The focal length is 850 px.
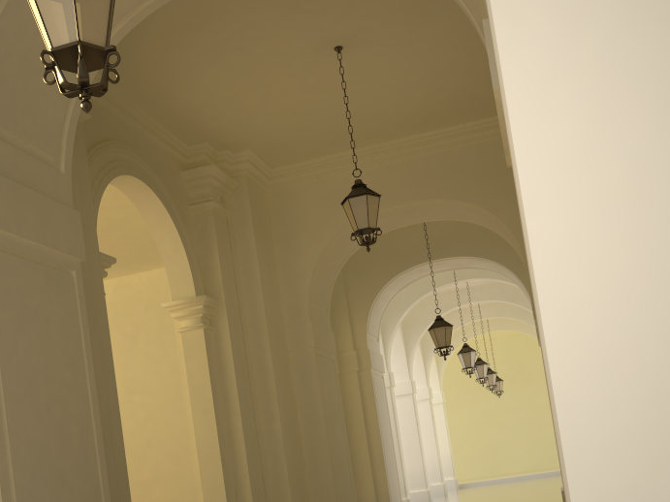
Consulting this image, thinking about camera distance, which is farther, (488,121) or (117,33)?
(488,121)

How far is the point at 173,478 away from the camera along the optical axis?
1884cm

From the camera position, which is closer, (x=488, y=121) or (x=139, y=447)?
(x=488, y=121)

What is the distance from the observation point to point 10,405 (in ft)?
19.1

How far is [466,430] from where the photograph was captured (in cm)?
3895

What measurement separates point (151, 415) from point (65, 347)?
516 inches

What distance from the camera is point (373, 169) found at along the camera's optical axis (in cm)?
1434

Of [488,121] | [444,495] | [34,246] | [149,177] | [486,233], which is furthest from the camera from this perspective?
[444,495]

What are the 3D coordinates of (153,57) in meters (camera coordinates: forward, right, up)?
(10.55, -2.12, 2.21)

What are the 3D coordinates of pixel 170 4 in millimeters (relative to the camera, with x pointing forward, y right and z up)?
(9554, -1723, 2526)

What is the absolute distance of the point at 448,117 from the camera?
1359 cm

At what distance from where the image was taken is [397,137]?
46.1ft

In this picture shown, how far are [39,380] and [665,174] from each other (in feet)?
20.8

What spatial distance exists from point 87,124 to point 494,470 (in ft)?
104

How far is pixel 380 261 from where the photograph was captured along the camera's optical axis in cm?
1868

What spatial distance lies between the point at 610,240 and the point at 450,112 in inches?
521

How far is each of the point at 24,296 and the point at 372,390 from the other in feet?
40.9

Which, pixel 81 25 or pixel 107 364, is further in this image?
pixel 107 364

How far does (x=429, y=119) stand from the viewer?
1355 centimetres

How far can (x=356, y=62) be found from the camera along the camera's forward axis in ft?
37.5

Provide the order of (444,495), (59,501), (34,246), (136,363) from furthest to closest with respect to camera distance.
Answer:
(444,495)
(136,363)
(34,246)
(59,501)

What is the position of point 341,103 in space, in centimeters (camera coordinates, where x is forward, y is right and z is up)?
(1252, 10, 202)

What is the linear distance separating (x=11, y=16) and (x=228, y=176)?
6.92 meters
